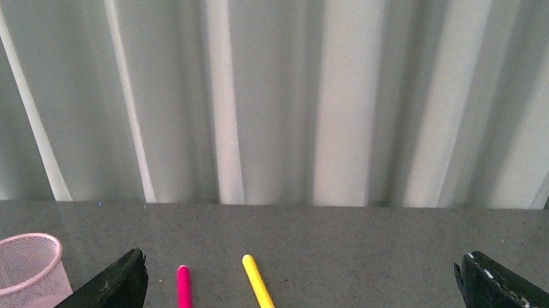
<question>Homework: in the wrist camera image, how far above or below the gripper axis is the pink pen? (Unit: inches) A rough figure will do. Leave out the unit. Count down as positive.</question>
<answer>11</answer>
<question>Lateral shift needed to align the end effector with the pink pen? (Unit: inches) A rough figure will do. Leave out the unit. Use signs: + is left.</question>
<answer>4</answer>
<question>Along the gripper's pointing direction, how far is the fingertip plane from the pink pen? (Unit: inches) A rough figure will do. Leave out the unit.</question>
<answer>10</answer>
